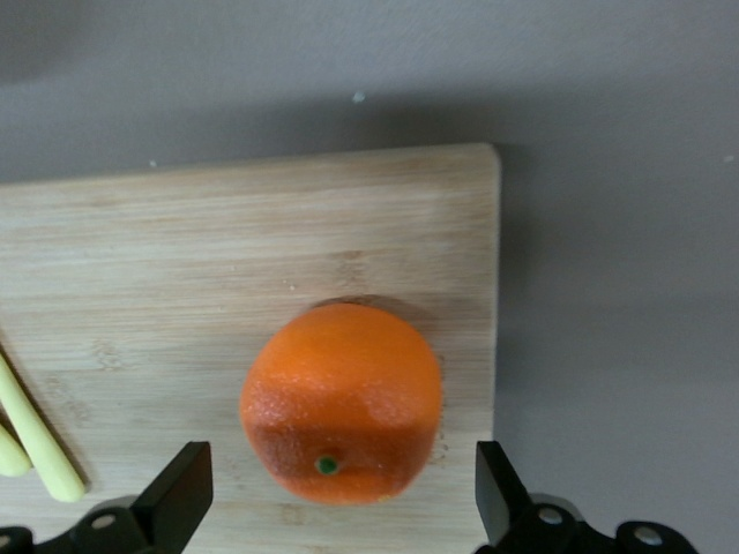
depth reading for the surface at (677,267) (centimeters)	17.8
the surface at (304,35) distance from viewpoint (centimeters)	15.2
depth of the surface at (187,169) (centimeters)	17.0
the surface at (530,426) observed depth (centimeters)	22.0
